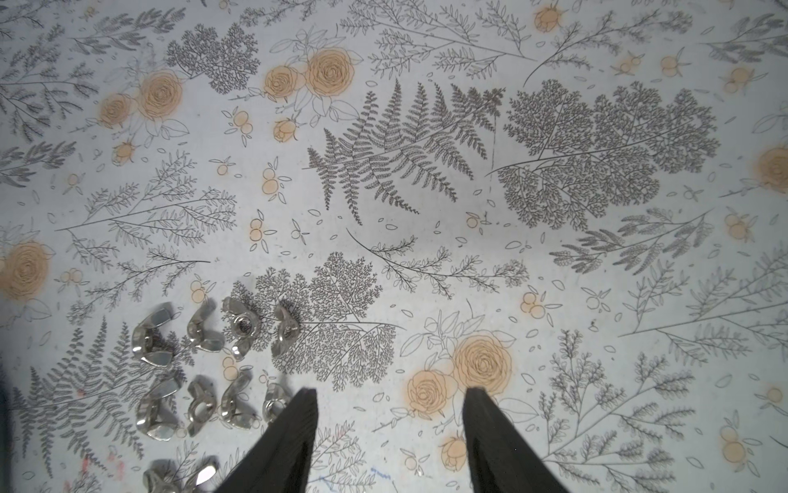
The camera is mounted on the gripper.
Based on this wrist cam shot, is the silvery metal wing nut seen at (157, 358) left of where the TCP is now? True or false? True
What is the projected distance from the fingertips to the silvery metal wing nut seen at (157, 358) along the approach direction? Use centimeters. 8.0 centimeters
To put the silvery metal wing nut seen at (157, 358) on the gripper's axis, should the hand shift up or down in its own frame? Down
